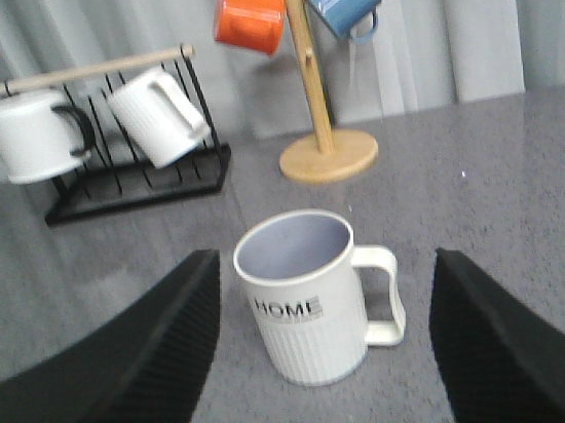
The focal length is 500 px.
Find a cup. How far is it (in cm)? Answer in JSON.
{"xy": [298, 263], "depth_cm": 39.4}
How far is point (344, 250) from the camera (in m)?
0.358
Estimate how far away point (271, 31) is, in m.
0.566
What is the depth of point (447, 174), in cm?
56.7
